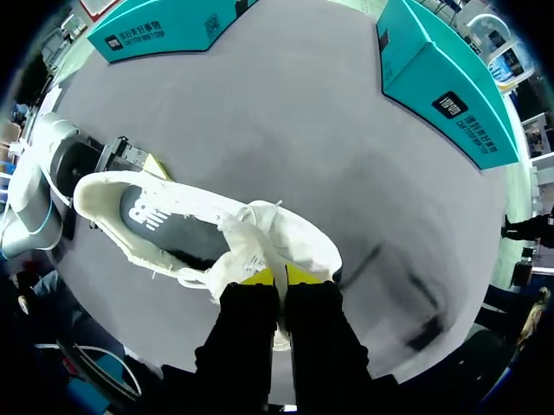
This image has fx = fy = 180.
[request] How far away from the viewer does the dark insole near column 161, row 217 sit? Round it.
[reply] The dark insole near column 161, row 217 sits about 17 cm away.
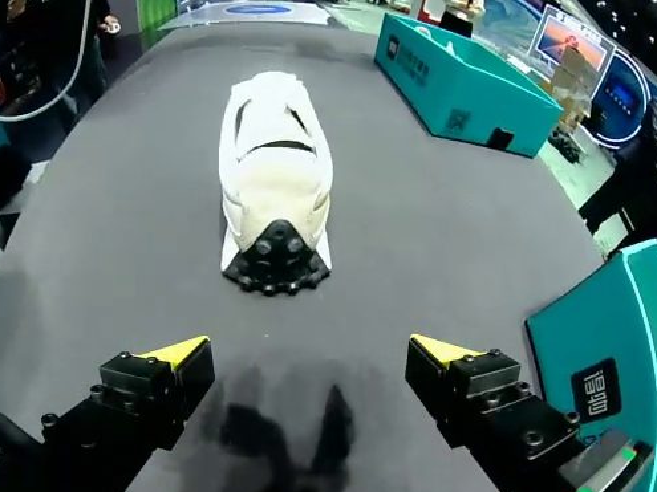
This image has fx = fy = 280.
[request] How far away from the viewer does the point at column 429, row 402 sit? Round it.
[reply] The point at column 429, row 402 sits about 9 cm away.
